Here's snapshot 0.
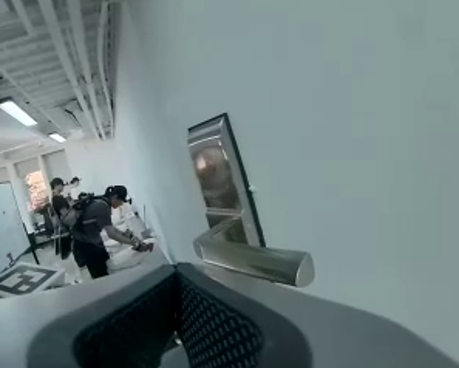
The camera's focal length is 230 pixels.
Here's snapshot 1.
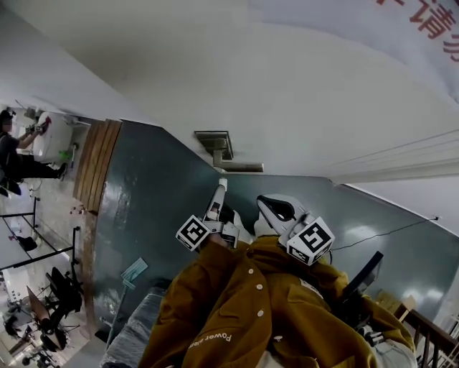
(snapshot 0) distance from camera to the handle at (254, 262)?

I'd estimate 7.2 inches.

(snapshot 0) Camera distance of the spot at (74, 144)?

149.0 inches from the camera.

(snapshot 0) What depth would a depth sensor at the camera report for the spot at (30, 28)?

38.8 inches from the camera.

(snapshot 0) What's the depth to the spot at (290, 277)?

It's roughly 6.0 inches from the lens.

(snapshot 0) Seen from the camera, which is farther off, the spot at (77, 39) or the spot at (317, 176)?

The farther one is the spot at (77, 39).

